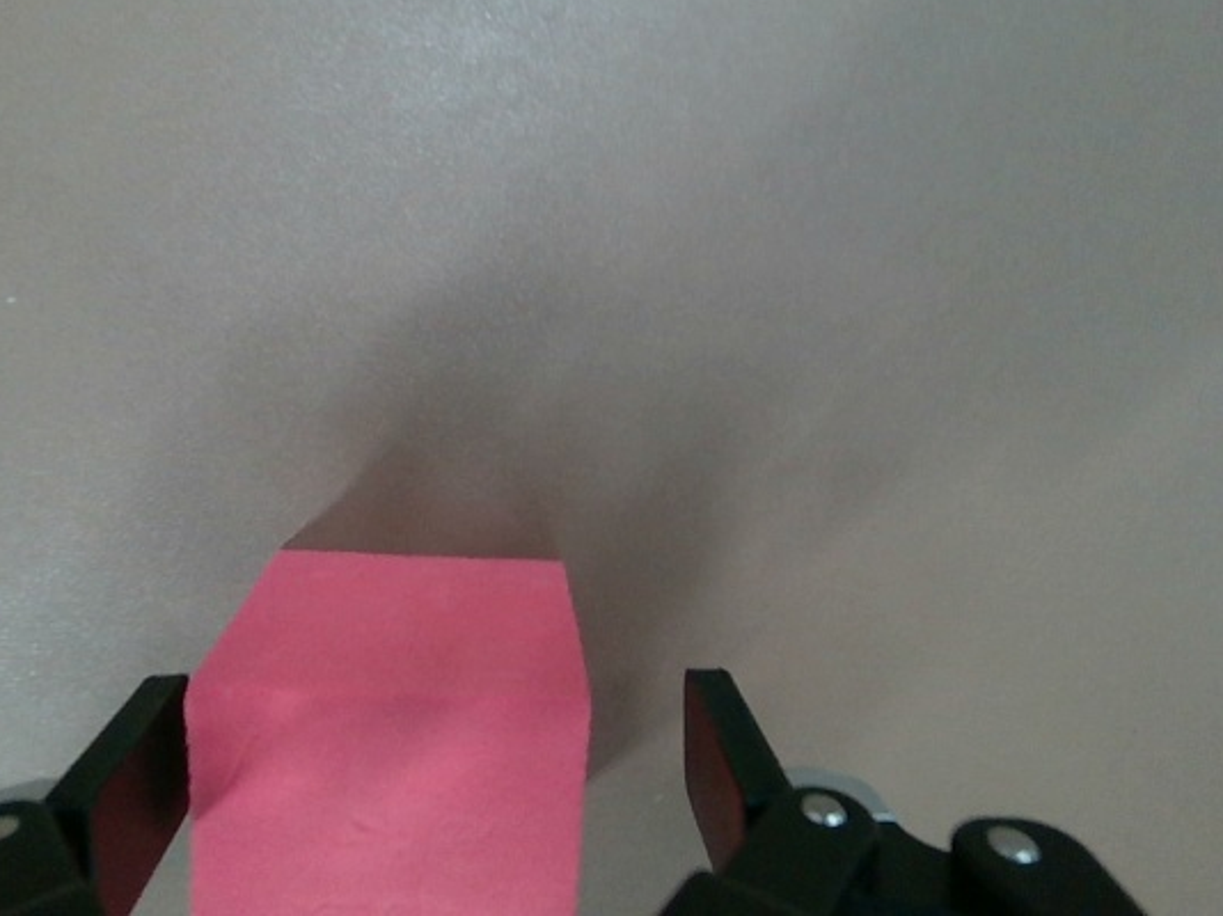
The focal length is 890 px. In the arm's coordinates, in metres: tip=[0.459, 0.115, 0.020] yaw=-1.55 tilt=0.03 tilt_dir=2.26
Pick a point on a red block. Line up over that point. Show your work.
Red block: pixel (390, 756)
Spot straight below the gripper: (439, 692)
Gap right in the image ≈ -0.004 m
Gap up in the image ≈ 0.008 m, after correcting for the viewing angle (in raw pixels, the point is below the landing spot)
Image right, in the arm's axes = (cos(yaw), sin(yaw)) = (cos(-1.55), sin(-1.55)) = (0.021, -1.000)
Image up, in the arm's axes = (-sin(yaw), cos(yaw)) = (1.000, 0.021)
Move = gap right · image right + gap up · image up = -0.004 · (0.021, -1.000) + 0.008 · (1.000, 0.021) = (0.008, 0.004) m
Target = tip + move = (0.459, 0.115) + (0.008, 0.004) = (0.467, 0.119) m
Length of the move = √(0.008² + 0.004²) = 0.009 m
Lined up before moving (within 0.02 m)? 0.009 < 0.02, so yes
